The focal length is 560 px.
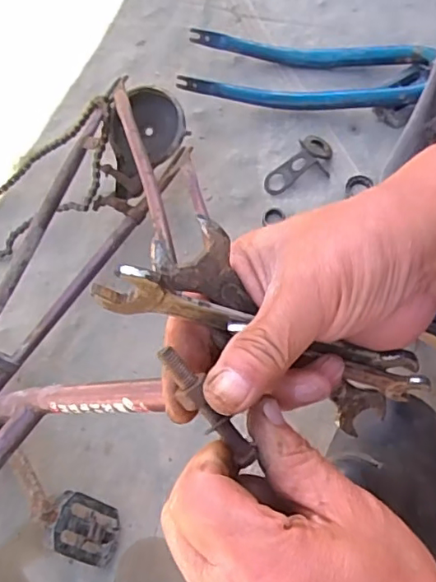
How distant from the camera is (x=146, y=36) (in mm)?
954

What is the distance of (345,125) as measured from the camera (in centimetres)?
83.4

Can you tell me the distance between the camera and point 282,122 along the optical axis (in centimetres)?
85.7

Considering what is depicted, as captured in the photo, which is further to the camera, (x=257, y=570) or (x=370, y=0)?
(x=370, y=0)

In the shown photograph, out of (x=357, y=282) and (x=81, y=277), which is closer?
(x=357, y=282)

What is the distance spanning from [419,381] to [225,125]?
2.246 ft

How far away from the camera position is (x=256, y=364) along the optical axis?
0.21 m

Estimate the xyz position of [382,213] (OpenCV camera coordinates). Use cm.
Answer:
(6.7, -3.1, 23.3)

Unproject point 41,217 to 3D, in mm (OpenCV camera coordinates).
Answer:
(-212, -87, 684)

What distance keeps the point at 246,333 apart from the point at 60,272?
24.91 inches

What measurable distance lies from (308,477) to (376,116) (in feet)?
2.34

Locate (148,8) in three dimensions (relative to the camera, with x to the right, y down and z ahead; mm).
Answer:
(-116, -464, 979)

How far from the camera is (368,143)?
0.82 metres

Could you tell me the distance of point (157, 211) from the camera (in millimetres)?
525

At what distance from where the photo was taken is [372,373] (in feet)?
0.90

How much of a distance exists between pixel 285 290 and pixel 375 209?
52mm

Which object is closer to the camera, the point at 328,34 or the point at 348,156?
the point at 348,156

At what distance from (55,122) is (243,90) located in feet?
0.96

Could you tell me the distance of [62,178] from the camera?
694 millimetres

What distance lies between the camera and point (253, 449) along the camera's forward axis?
8.83 inches

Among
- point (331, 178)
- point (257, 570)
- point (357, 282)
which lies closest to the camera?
point (257, 570)

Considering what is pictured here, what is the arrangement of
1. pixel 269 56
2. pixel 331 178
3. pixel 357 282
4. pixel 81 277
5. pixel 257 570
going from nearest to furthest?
pixel 257 570
pixel 357 282
pixel 81 277
pixel 331 178
pixel 269 56

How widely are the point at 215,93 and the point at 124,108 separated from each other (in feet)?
0.78
